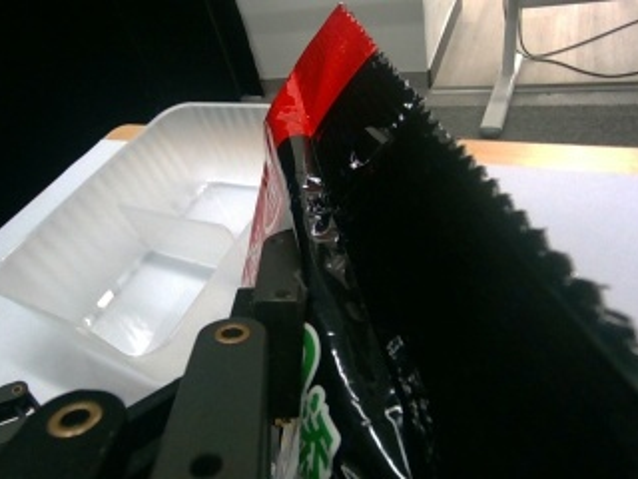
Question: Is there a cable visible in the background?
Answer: Yes, a dark cable is visible near the top right.

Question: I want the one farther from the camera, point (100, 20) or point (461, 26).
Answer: Point (461, 26) sits farther back.

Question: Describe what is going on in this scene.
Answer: A dark gripper is at a shiny packet above a white tabletop. Behind it sits a translucent plastic tray with separate compartments. A metal furniture leg and a cable can be seen in the background.

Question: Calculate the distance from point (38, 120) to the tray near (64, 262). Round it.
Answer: Roughly 85cm in a straight line.

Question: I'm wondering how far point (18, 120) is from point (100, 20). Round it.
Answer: I get 37cm.

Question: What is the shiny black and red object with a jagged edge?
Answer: A plastic snack-style packet

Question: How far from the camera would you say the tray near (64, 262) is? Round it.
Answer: 35cm.

